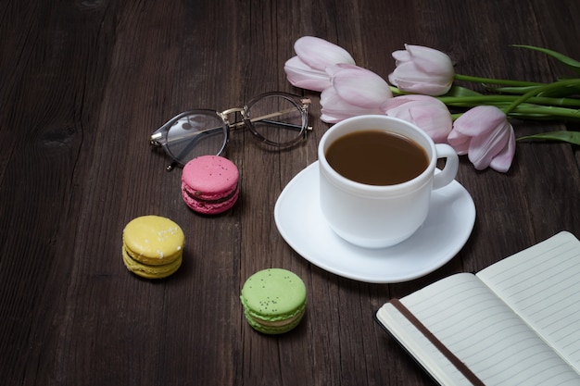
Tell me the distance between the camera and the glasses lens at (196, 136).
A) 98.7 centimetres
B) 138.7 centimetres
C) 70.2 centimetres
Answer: A
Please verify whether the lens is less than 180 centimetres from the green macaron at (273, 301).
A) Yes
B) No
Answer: A
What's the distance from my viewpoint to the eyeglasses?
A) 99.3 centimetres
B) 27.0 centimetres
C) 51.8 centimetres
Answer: A
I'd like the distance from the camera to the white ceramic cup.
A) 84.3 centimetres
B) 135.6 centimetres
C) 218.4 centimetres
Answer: A
